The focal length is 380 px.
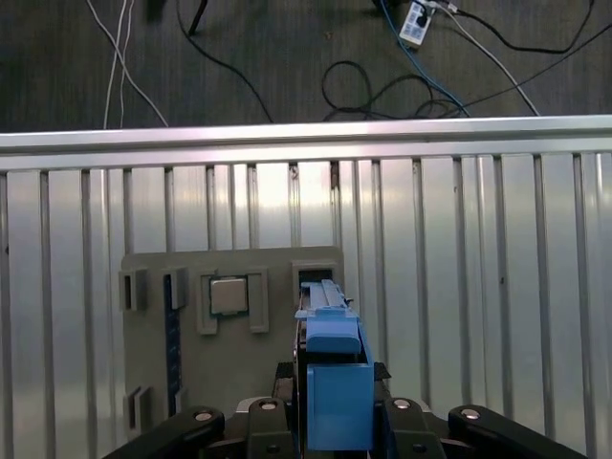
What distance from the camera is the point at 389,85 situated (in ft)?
4.021

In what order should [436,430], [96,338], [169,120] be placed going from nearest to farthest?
[436,430] < [96,338] < [169,120]

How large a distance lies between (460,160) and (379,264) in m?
0.131

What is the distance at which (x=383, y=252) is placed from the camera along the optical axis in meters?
0.367

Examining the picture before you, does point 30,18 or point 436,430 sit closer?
point 436,430

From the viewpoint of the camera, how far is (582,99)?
124.6 cm

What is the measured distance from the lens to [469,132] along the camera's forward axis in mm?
368

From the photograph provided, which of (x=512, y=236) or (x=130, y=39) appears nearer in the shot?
(x=512, y=236)

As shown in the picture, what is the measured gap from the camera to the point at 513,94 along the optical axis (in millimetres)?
1239

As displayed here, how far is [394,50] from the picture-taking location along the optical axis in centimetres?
122.7

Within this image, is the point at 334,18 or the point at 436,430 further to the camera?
the point at 334,18

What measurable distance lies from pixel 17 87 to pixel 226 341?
1.339 metres

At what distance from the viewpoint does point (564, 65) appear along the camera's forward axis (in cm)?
124.9

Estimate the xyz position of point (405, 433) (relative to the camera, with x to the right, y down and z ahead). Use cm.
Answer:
(2.6, 5.1, 9.6)

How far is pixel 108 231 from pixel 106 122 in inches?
40.13

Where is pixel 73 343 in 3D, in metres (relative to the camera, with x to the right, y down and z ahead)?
(-0.221, 0.105, 0.360)

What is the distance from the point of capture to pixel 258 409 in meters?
0.109

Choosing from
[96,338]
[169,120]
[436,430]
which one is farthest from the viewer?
[169,120]

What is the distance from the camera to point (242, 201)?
1.200 feet

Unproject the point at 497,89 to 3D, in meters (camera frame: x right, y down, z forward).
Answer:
(0.638, -0.475, 1.237)

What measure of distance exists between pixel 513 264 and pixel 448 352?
107 millimetres

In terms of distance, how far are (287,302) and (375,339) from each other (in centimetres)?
9.3

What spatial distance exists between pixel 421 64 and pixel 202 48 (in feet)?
2.337
